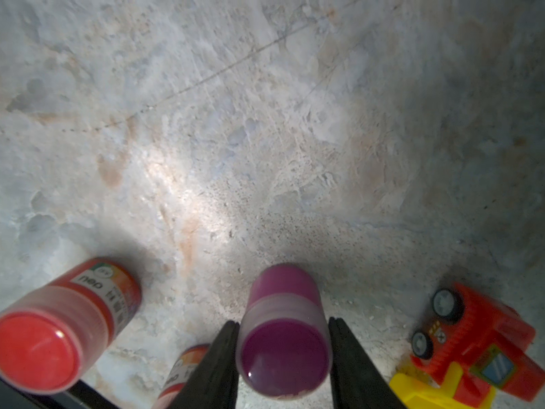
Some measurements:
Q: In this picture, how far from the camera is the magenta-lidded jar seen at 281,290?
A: 8.8 cm.
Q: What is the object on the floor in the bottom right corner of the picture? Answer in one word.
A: Toy
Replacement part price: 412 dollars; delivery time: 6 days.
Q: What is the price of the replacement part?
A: 412 dollars
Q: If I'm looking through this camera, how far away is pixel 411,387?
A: 10.7 cm.
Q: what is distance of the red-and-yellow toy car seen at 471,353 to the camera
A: 9.2 cm.
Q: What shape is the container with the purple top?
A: Roughly cylindrical
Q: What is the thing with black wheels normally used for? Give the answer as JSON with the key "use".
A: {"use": "children's play"}
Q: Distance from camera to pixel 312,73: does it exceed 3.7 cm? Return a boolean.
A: True
